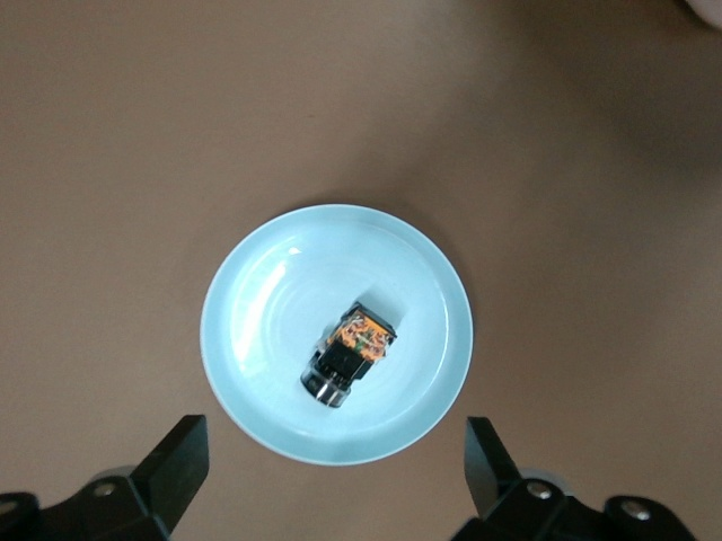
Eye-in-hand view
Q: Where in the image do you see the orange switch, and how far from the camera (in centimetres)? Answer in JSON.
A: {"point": [349, 356], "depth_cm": 28.6}
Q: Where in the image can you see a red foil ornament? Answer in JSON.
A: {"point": null}
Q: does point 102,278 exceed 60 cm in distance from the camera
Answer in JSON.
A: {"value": false}
